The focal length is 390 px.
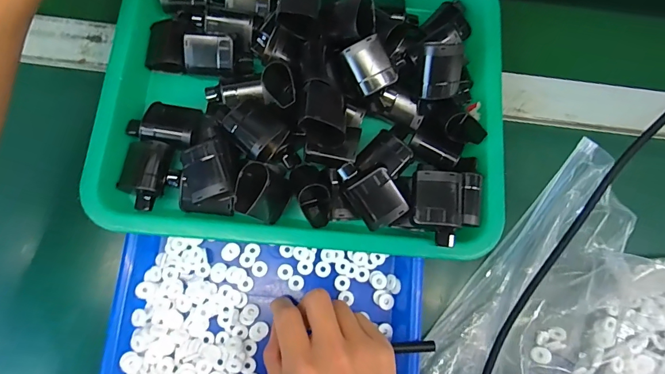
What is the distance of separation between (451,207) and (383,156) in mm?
70

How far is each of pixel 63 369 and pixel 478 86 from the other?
428 millimetres

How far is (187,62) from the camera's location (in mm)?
336

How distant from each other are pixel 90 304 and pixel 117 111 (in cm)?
17.0

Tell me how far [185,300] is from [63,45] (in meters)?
0.28

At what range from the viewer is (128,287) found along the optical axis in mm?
322

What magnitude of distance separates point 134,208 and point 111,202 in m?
0.02

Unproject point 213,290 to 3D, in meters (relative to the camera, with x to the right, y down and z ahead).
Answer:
(-0.102, 0.088, 0.337)

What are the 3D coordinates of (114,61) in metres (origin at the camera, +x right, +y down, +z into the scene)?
(-0.181, -0.104, 0.326)

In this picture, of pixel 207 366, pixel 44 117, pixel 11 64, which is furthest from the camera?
pixel 44 117

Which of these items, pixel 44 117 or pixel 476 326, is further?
pixel 44 117

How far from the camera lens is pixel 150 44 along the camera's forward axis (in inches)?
13.68

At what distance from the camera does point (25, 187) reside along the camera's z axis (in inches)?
14.26

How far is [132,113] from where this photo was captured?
332 millimetres

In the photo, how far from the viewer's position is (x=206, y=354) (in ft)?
1.07

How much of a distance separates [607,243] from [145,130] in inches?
14.76

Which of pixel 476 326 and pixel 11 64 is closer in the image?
pixel 11 64

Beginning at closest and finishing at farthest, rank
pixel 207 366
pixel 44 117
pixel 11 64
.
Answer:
pixel 11 64, pixel 207 366, pixel 44 117

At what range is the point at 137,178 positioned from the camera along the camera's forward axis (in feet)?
1.02

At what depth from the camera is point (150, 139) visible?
0.32 m

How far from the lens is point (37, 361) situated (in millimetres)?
329

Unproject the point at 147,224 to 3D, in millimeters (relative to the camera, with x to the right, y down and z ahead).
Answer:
(-142, 28, 302)
